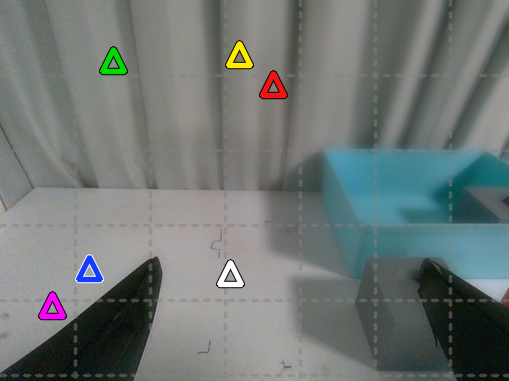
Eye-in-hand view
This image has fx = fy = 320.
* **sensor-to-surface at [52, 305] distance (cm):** 41
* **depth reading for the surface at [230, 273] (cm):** 46
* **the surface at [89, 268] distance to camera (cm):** 47
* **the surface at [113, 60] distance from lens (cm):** 51
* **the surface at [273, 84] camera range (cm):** 53
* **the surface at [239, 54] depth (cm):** 49
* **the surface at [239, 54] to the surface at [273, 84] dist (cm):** 7
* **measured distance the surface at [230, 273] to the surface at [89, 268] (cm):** 21
